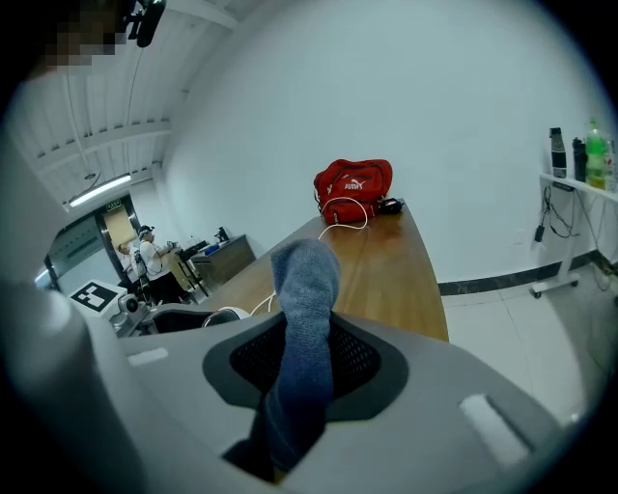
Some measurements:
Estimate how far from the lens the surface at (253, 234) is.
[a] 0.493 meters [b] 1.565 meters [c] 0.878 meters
b
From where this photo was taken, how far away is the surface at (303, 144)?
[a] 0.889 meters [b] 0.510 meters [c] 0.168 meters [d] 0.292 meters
a
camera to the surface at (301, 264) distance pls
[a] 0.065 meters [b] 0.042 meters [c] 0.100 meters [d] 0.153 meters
c
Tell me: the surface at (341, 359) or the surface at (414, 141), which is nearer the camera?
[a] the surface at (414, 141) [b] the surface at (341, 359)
b
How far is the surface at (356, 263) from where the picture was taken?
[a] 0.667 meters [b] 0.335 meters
b
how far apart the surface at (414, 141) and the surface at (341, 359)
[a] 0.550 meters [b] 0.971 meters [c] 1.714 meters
b
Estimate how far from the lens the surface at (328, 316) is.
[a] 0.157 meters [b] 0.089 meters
b
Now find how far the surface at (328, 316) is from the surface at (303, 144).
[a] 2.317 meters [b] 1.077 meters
b
